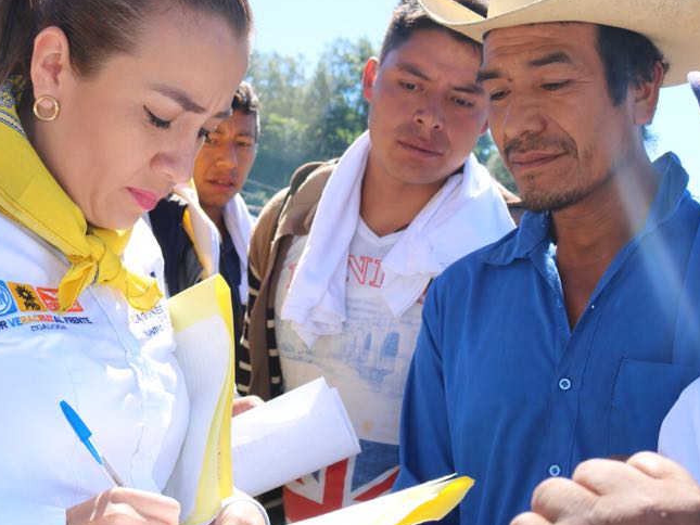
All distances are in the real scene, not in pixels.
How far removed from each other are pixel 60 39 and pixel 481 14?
1.60 meters

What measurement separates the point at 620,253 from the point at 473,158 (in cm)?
115

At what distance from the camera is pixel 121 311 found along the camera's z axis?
1968mm

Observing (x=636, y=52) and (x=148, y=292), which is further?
(x=636, y=52)

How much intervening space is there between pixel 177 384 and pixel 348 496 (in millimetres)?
970

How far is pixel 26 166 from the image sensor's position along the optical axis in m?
1.83

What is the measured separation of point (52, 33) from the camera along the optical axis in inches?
74.1

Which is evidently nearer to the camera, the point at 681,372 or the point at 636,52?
the point at 681,372

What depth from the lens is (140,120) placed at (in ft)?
6.22

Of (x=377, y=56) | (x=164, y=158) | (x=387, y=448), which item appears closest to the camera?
(x=164, y=158)

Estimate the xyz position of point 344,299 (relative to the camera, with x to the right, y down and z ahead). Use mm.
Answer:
(-19, 115, 3121)

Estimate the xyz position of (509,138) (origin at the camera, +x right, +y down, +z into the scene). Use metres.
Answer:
(0.39, -0.30, 2.50)

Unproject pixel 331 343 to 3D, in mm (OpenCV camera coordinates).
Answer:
(-58, 248, 3113)

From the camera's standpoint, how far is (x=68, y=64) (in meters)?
1.89

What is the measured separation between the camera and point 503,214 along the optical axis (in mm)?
3250

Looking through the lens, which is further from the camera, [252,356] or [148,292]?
[252,356]

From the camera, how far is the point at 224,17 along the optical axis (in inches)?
78.2

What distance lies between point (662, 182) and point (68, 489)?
1477 millimetres

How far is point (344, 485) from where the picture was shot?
288 cm

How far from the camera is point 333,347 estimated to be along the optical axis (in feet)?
10.2

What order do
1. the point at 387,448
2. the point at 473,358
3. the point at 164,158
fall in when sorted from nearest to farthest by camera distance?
the point at 164,158, the point at 473,358, the point at 387,448

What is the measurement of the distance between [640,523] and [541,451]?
111 cm

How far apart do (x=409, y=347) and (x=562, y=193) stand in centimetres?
79
